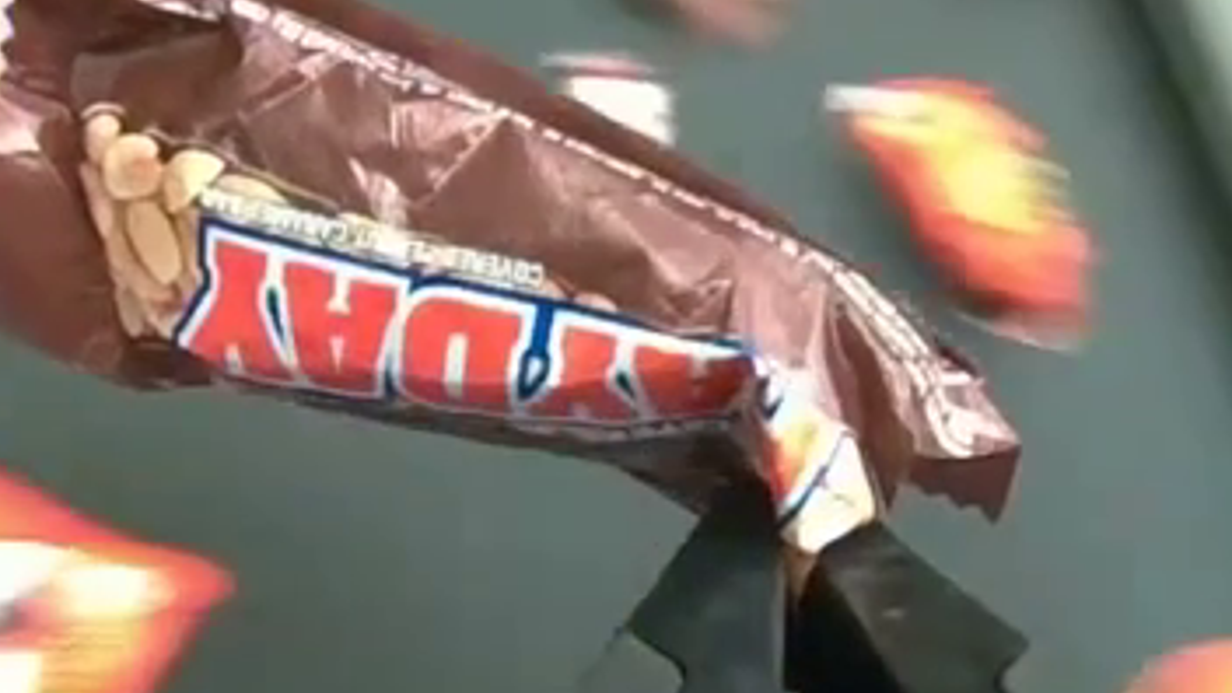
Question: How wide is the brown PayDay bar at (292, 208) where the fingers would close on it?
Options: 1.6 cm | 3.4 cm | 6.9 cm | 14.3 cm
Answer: 3.4 cm

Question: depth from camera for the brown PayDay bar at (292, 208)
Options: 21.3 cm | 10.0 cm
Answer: 10.0 cm

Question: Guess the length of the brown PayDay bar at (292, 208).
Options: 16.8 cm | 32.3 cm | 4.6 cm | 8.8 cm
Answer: 8.8 cm

